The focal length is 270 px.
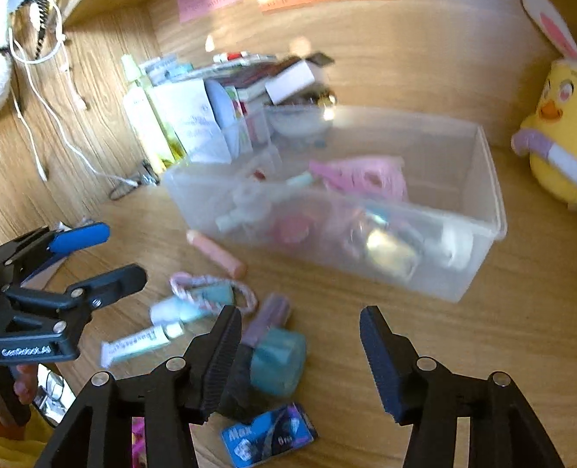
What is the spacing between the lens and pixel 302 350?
13.9cm

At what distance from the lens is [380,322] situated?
0.095 metres

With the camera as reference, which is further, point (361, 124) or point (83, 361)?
point (361, 124)

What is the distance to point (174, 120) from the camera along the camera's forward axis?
364mm

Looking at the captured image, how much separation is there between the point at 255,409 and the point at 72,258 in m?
0.360

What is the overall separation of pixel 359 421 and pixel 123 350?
0.176m

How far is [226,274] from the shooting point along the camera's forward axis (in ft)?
0.727

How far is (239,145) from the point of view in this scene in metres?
0.289

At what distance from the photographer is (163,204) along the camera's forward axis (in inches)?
13.39

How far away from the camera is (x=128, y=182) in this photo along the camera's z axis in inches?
15.55

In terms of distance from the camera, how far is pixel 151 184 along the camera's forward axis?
40.0 centimetres

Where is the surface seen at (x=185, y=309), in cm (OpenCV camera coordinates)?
(-7.7, 5.5, 18.3)

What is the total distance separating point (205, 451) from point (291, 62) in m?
0.422

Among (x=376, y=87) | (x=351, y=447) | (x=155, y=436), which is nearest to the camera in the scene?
(x=155, y=436)

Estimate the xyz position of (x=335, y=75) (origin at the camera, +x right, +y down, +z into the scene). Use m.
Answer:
(0.070, -0.244, 0.356)

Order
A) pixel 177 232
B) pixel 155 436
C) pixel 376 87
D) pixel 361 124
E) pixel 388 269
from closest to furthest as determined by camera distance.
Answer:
1. pixel 155 436
2. pixel 388 269
3. pixel 361 124
4. pixel 177 232
5. pixel 376 87

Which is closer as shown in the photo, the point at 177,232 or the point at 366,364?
the point at 366,364

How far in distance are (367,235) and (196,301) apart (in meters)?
0.127

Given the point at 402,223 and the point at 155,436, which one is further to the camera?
the point at 402,223

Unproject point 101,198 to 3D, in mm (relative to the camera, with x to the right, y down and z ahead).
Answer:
(-352, -71, 413)

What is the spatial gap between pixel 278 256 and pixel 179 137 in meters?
0.299

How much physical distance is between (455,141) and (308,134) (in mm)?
164

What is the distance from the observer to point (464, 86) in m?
0.273
